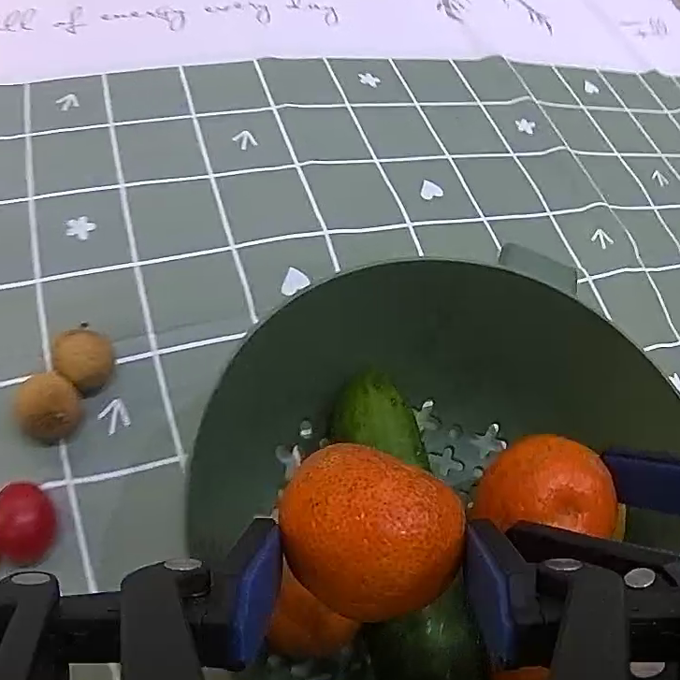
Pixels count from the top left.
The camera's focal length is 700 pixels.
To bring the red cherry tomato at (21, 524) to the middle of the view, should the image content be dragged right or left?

right

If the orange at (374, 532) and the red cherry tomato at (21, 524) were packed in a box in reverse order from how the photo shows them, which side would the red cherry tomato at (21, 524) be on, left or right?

right

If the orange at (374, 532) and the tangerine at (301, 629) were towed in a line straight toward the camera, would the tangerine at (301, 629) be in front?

no

